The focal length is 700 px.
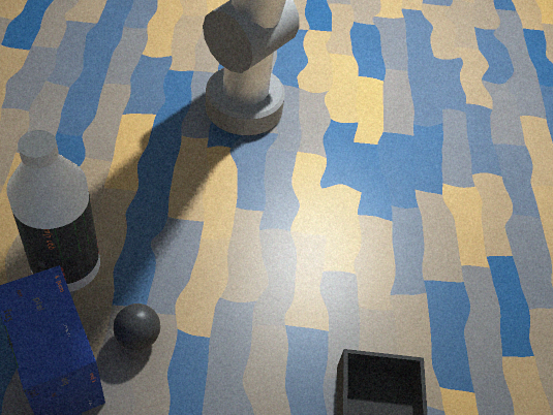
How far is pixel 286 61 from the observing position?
927 mm

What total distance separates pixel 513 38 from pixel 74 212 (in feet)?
2.289

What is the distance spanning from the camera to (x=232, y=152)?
0.819 metres

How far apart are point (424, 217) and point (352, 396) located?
23.7 cm

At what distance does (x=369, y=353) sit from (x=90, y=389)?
9.67 inches

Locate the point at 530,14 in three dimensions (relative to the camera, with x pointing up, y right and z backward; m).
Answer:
(0.288, 0.379, -1.047)

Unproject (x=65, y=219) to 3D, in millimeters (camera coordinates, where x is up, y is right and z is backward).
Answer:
(-10, -180, -600)

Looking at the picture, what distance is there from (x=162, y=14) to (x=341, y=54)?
25.0 cm

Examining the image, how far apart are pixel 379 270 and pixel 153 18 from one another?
477 mm

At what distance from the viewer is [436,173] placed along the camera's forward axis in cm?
83.1

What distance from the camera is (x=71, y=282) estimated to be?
0.674 metres

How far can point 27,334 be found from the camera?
56.3 centimetres

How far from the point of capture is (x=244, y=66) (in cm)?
74.9

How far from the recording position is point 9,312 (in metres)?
0.574

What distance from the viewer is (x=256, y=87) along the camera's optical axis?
31.53 inches

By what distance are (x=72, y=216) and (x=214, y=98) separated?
0.275 m

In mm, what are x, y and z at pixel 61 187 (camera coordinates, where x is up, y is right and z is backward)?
(17, -179, -585)

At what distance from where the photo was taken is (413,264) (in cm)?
74.7
